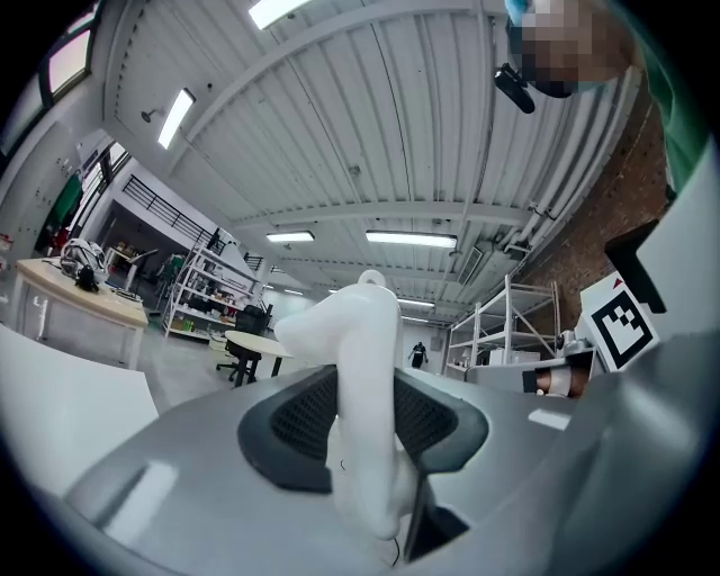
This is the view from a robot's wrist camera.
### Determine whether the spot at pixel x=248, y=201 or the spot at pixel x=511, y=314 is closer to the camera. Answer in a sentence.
The spot at pixel x=511, y=314 is closer.

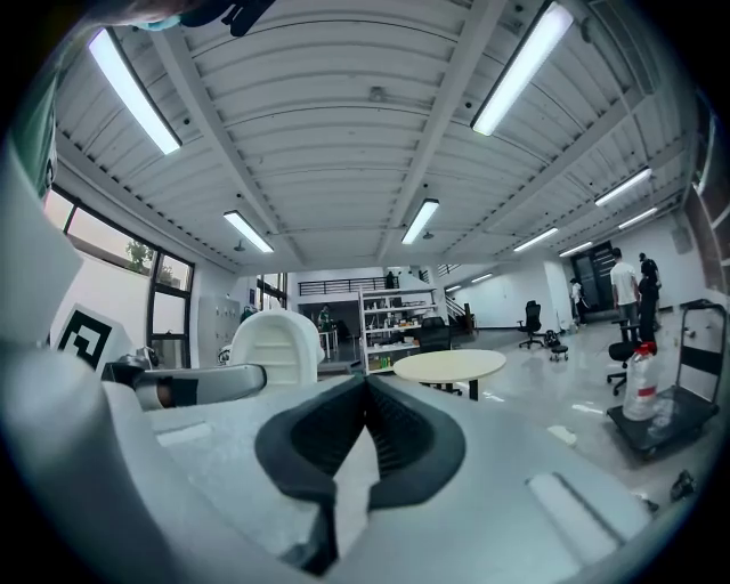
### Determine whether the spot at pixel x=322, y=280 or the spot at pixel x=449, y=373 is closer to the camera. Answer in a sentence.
The spot at pixel x=449, y=373 is closer.

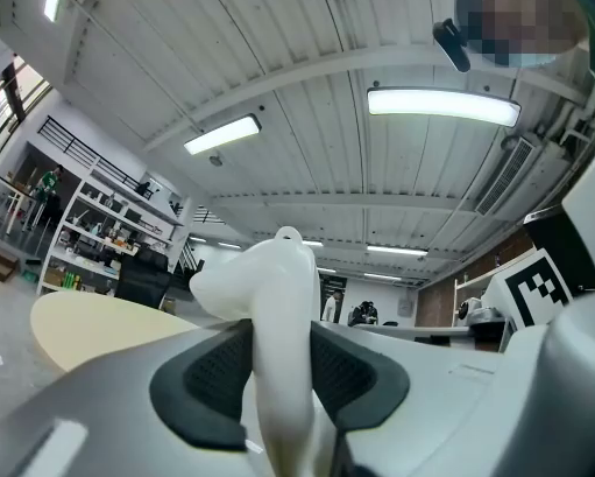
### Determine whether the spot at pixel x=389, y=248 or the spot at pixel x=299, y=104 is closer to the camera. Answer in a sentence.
The spot at pixel x=299, y=104 is closer.

